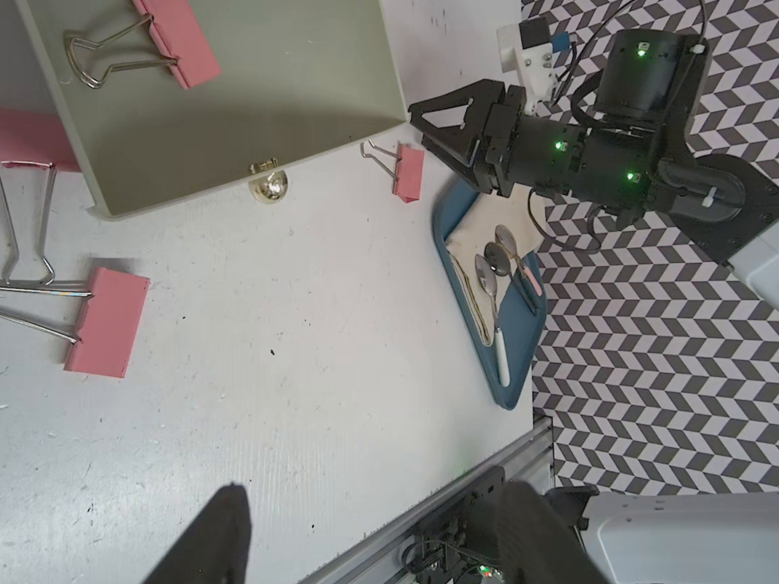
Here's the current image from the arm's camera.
Query: If the hand keeps moving straight where it points, how far until the fingertips are level with the bottom drawer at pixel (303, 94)? A rough figure will do.
Result: 0.25 metres
Query: Looking down the gripper's axis, how far ahead of the tips is the pink clip at pixel (406, 172)? A rough figure will do.
Result: 0.40 metres
Query: to reach the pink clip at pixel (406, 172) do the jaws go right?
Result: yep
Query: Which horizontal and vertical shift centers the end effector on the bottom drawer? A rough figure will do.
Result: 0.03 metres left, 0.03 metres up
